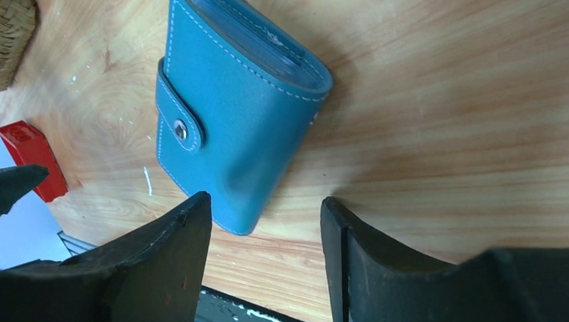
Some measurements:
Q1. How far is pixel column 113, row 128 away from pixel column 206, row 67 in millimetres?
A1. 179 millimetres

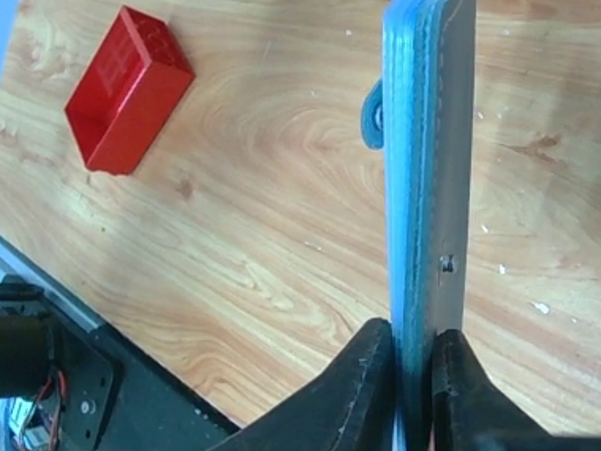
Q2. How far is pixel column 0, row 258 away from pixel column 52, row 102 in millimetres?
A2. 151 millimetres

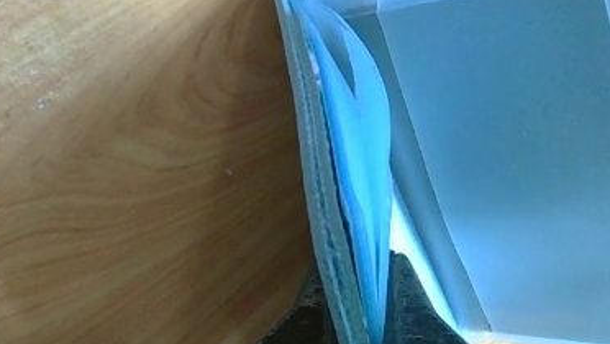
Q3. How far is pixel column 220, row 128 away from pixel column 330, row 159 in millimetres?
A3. 33 millimetres

